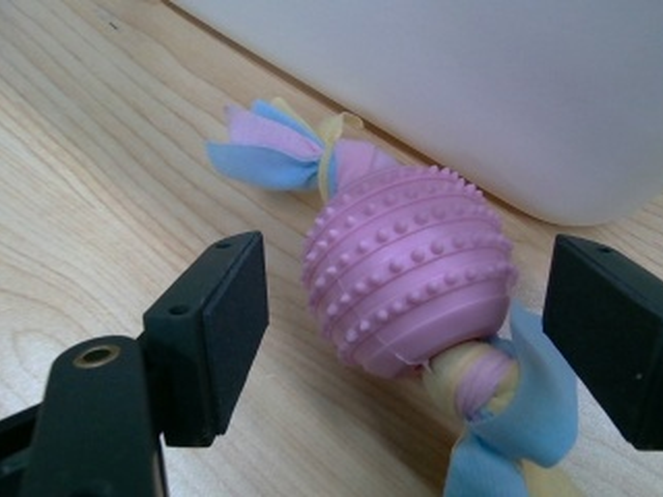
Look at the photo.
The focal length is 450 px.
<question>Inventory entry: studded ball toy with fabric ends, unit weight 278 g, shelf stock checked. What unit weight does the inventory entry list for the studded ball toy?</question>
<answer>278 g</answer>
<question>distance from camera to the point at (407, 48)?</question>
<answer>133 mm</answer>
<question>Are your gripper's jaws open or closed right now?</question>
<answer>Your jaws are open, with a gap between them.</answer>
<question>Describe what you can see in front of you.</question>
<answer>A pink ball with rows of raised bumps lies on a light wood-grain surface, with pink, blue and yellow fabric strips coming out of both ends. Black gripper jaws are visible on either side of it. Behind it is part of a smooth white object with a rounded corner.</answer>
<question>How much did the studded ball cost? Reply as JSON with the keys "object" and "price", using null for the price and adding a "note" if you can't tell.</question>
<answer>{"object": "studded ball", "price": null, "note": "The price can't be told from the photo."}</answer>
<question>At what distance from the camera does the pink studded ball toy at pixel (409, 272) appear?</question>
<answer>86 mm</answer>
